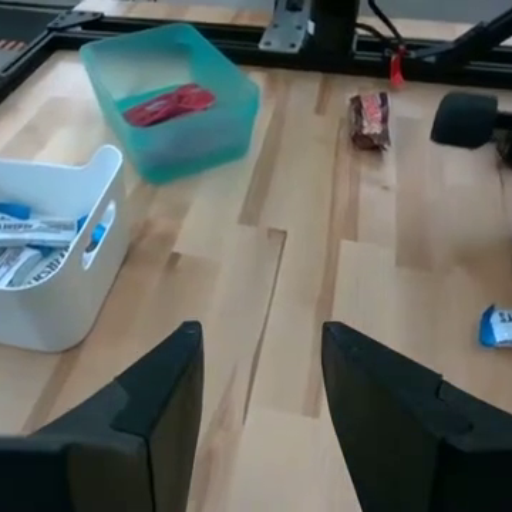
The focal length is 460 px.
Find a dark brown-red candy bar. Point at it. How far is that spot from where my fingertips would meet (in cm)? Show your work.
Where the fingertips would meet: at (264, 340), depth ≈ 11.0 cm
Dark brown-red candy bar: at (367, 111), depth ≈ 46.5 cm
Ahead = object depth − fingertip depth = 46.5 − 11.0 = 35.5 cm
Right of the fingertips ≈ 13.8 cm
Down from the fingertips ≈ -16.9 cm
Total distance = √(ahead² + right² + down²) = √(35.5² + 13.8² + (-16.9)²) = 41.7 cm
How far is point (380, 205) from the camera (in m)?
0.402
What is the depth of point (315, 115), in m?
0.499
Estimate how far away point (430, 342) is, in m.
0.311
